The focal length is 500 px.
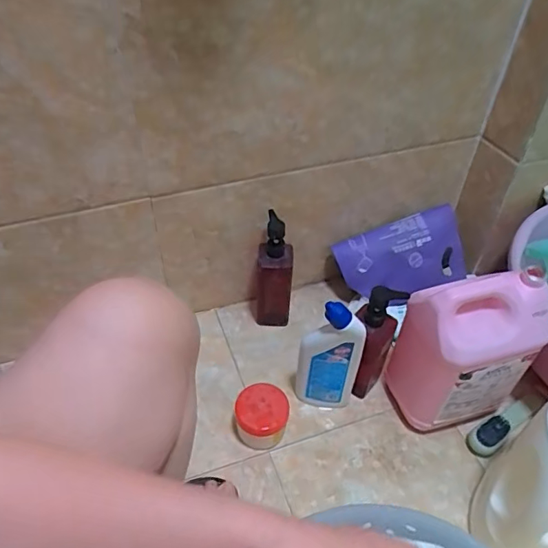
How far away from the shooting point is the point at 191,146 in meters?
0.553

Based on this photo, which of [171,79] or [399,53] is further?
[399,53]

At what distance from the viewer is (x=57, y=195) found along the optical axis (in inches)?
20.91

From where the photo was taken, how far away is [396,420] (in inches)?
28.41

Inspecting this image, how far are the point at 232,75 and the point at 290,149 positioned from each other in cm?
14.2

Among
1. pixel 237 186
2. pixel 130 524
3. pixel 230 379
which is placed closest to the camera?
pixel 130 524

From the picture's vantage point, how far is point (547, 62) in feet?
1.980

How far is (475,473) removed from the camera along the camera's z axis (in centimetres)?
66.5

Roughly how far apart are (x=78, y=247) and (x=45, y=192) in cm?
9.8

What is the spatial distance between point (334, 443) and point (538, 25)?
592mm

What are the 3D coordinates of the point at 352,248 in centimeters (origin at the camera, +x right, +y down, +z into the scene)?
(12.2, -4.0, 76.7)

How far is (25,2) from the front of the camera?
1.086 feet

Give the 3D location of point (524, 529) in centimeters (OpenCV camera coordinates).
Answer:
(26.6, 27.2, 52.9)

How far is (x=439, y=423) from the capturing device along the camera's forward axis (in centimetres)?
68.2

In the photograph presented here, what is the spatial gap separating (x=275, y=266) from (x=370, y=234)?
172 millimetres

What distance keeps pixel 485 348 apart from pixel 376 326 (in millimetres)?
131

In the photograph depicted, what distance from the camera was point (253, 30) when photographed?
1.598 ft

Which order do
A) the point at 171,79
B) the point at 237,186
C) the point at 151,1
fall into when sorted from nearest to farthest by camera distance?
the point at 151,1 → the point at 171,79 → the point at 237,186

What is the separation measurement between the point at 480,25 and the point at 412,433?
54.1 cm

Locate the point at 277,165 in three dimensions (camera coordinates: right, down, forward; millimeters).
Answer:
(5, -139, 638)

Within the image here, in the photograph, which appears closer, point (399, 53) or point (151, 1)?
point (151, 1)

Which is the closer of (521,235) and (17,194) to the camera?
(17,194)

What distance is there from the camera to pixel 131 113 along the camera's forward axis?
487 millimetres
